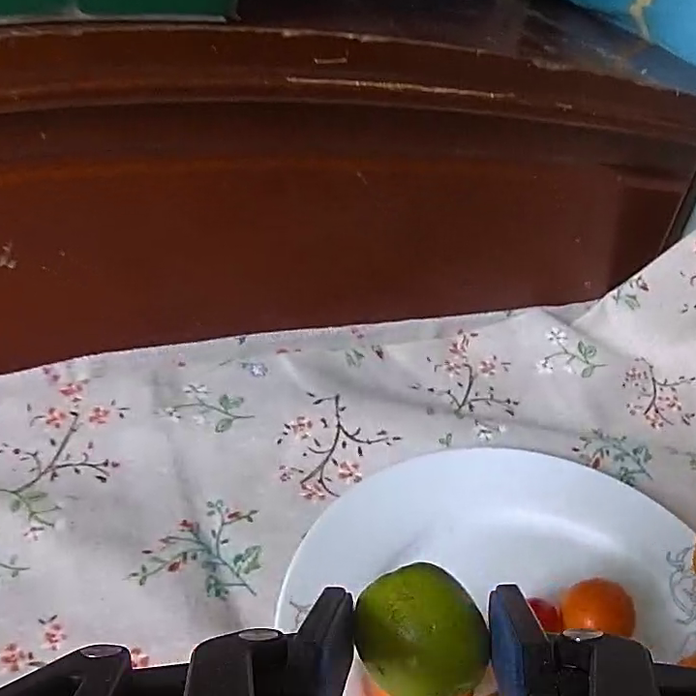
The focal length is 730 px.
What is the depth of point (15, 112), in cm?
21.3
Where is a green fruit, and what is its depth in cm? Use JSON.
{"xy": [422, 637], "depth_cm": 14.2}
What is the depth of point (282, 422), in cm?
31.4
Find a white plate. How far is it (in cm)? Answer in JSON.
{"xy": [540, 523], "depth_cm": 31.1}
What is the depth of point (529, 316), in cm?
40.8
